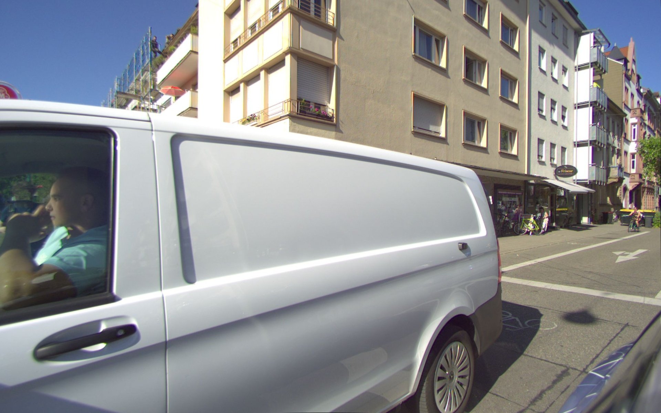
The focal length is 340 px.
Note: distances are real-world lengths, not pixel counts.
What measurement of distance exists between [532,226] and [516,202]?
313cm

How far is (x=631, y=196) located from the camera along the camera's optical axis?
38440 mm

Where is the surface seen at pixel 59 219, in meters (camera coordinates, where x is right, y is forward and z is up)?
(-0.94, 1.21, -0.06)

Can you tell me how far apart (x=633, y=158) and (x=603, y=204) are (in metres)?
14.5

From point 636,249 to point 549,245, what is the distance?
2.59 meters

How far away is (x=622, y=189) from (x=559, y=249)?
107 ft

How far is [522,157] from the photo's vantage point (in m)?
19.1

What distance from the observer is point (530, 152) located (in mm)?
19732

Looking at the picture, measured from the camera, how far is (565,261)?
952 centimetres

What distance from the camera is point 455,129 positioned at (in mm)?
14542

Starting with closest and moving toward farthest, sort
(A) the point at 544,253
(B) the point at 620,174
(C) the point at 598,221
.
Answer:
(A) the point at 544,253 < (C) the point at 598,221 < (B) the point at 620,174

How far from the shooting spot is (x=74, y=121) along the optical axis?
42.8 inches

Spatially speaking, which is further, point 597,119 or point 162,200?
point 597,119

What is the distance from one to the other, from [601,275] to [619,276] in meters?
0.41

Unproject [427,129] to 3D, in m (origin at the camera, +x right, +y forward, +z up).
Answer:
(4.04, 13.60, 2.79)

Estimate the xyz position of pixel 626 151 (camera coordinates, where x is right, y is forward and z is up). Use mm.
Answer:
(31846, 36236, 5232)

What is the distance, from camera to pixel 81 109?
1.11m

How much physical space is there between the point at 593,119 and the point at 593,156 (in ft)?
8.37

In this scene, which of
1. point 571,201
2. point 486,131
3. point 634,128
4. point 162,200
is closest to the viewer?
point 162,200

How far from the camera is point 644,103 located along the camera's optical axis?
43.1 m

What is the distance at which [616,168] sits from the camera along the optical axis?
31.2 m

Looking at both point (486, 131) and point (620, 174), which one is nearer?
point (486, 131)

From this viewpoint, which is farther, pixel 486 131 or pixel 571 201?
pixel 571 201
